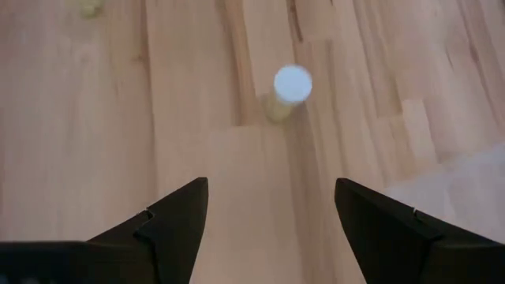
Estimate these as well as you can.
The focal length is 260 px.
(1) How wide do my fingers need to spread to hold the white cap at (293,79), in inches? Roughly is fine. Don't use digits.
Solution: One inch
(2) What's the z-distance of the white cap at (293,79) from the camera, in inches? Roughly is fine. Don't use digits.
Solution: Seven inches
